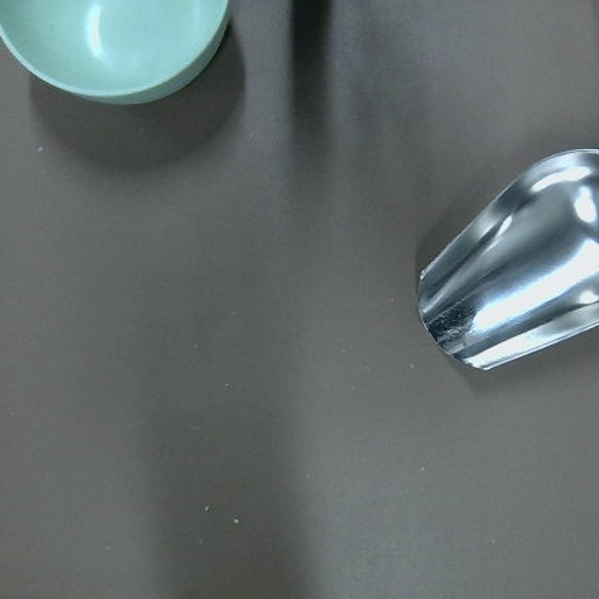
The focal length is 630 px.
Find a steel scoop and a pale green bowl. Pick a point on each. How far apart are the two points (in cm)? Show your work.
Steel scoop: at (568, 249), depth ≈ 36.1 cm
Pale green bowl: at (108, 51), depth ≈ 38.7 cm
Gap across the image ≈ 30.0 cm
Depth gap = 38.7 - 36.1 = 2.6 cm
Distance = √(gap across the image² + depth gap²) = √(30.0² + 2.6²) = 30.1 cm
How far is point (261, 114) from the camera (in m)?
0.393
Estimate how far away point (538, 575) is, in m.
0.380
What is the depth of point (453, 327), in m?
0.375
